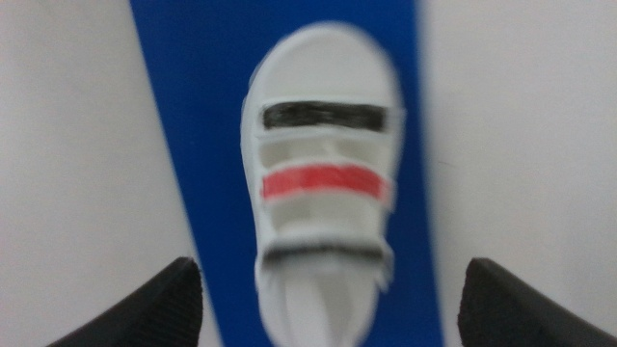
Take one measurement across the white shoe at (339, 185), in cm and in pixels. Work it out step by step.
Physical span ≈ 6.3 cm
Edge pixels: (246, 180), (395, 189)
Span in pixels = √((395 - 246)² + (189 - 180)²) = 149 px
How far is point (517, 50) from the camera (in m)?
0.177
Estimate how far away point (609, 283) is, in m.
0.198
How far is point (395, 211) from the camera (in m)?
0.188
